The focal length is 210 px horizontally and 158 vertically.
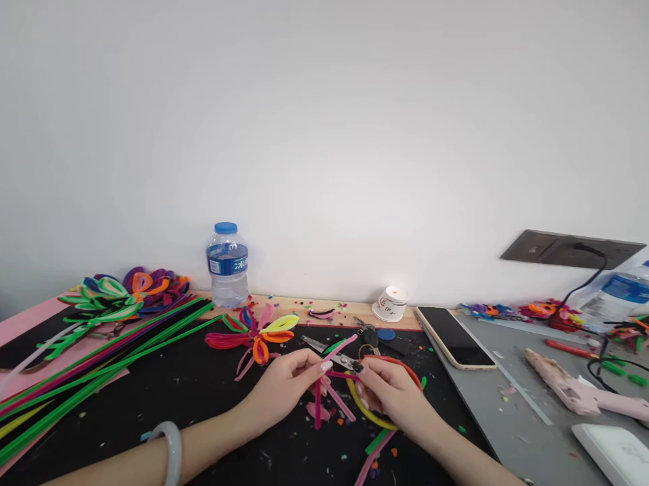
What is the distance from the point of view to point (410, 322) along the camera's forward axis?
1.470ft

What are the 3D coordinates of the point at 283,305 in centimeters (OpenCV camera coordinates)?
(-8.6, 17.9, 45.8)

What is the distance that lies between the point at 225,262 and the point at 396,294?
0.336 metres

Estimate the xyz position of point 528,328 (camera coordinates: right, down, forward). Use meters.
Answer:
(0.446, 0.251, 0.444)

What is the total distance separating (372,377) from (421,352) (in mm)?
178

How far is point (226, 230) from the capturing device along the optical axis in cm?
33.6

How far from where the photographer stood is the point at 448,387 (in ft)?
1.066

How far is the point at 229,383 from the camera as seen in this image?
0.300 m

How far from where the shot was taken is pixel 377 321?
1.435 ft

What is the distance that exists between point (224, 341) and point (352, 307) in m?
0.255

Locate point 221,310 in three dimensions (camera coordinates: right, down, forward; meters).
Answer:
(-0.201, 0.176, 0.425)

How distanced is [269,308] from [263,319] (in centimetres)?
2.9

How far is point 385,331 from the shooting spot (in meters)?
0.394

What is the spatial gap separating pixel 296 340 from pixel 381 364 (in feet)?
0.509

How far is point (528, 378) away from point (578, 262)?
319mm

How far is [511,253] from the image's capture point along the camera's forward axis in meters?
0.400

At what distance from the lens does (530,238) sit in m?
0.374

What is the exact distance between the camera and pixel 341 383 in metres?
0.310
